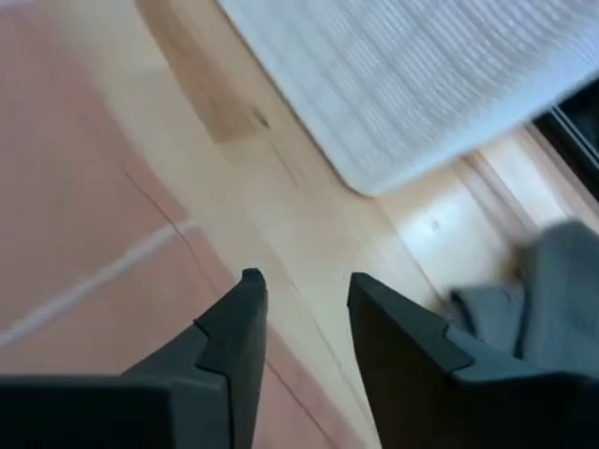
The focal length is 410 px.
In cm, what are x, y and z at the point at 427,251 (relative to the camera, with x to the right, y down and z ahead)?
(9.3, 2.0, 30.0)

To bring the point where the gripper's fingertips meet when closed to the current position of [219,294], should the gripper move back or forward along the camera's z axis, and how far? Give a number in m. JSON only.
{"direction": "forward", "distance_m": 0.118}

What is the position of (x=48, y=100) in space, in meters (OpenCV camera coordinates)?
(-0.152, -0.075, 0.237)

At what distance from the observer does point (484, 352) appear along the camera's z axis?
66 mm

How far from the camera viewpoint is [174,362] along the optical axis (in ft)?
0.199

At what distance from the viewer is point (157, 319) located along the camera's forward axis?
0.210 meters

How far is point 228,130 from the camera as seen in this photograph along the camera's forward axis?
28.0cm

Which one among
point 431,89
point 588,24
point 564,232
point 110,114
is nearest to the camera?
point 588,24

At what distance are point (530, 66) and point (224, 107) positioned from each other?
0.623 feet

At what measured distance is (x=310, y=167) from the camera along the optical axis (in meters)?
0.293

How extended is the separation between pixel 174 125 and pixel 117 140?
38 millimetres

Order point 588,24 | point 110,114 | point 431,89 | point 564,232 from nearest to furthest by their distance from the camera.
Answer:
point 588,24 → point 431,89 → point 110,114 → point 564,232

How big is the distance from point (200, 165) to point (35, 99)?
0.104 meters

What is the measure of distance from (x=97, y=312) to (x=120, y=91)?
14.6cm

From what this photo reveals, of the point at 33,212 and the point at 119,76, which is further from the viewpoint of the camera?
the point at 119,76

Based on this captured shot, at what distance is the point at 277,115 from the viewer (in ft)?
0.996

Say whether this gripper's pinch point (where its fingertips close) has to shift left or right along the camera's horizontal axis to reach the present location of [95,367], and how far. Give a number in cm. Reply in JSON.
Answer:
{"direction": "left", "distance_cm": 10.3}

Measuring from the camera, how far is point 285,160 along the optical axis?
28.8 centimetres

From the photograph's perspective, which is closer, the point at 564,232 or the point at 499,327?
the point at 499,327

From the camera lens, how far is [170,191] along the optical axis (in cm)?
24.4

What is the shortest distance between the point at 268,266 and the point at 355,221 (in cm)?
7.5

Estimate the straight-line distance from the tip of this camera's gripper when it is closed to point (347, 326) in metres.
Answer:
0.149

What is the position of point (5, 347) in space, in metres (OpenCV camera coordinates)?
(-0.135, 0.056, 0.179)

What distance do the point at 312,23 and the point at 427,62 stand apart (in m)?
0.087

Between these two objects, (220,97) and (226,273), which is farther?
(220,97)

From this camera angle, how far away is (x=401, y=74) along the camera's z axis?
21.5 centimetres

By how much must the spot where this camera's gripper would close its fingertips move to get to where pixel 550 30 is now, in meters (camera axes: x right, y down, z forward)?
(0.091, -0.093, 0.049)
